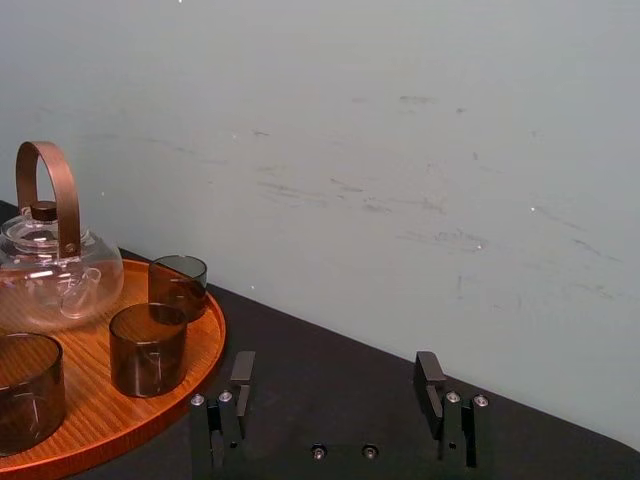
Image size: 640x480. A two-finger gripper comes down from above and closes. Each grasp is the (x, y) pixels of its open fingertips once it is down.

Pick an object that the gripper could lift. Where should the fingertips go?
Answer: [[96, 352], [197, 344]]

